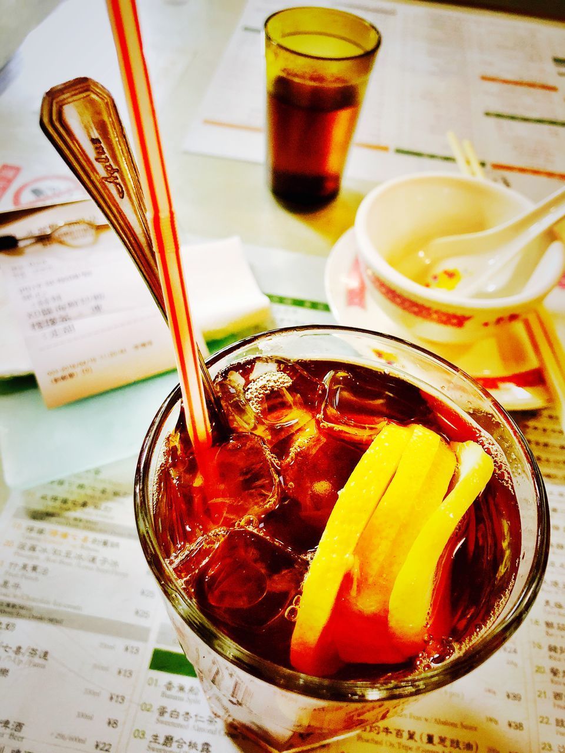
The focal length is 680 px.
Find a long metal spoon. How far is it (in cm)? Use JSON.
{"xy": [112, 183], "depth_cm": 16.6}
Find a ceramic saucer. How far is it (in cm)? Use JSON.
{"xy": [474, 358], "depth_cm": 33.5}
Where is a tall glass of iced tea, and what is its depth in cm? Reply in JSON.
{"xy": [313, 96], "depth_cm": 36.2}
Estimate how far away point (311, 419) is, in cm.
26.1
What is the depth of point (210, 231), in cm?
40.1
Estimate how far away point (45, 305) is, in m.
0.333
